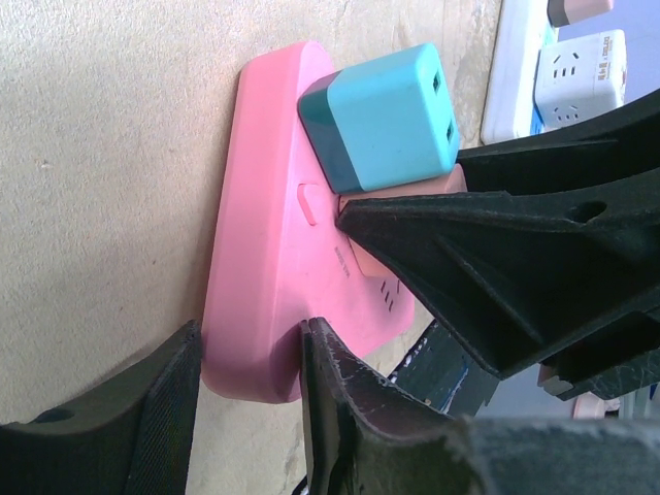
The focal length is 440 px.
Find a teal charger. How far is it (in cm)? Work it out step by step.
Pixel: (375, 110)
Edge pixels: (311, 144), (451, 104)
Apparent size = √((451 - 311)² + (144 - 104)²) = 146 px
Actual size ≈ 4.8 cm
Depth = focal length · actual size / apparent size = 440 · 4.8 / 146 = 14.5 cm
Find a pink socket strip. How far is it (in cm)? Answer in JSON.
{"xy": [288, 278], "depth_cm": 14.6}
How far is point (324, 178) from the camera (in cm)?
16.7
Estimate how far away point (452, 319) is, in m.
0.158
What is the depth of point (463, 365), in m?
0.362
